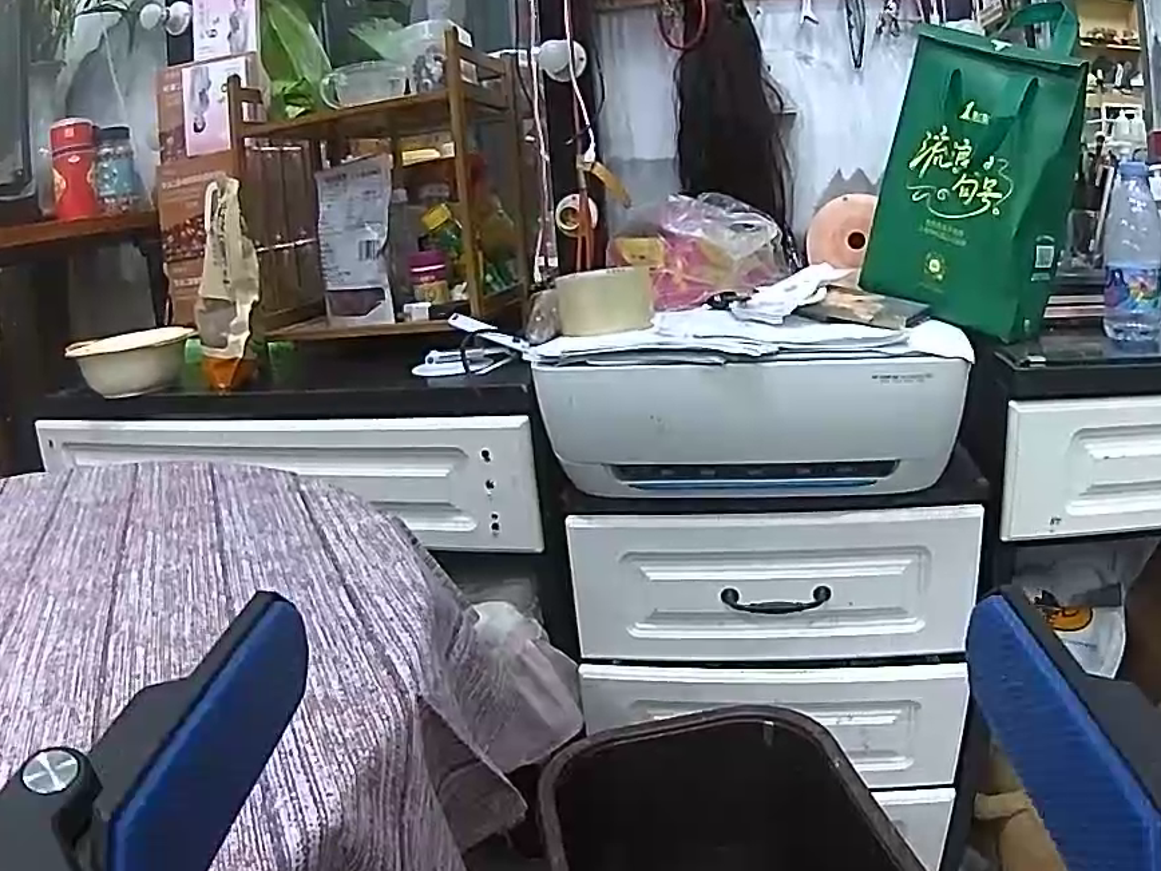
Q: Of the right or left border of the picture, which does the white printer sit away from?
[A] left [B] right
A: [A]
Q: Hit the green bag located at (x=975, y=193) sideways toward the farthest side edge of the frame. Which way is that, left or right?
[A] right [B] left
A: [B]
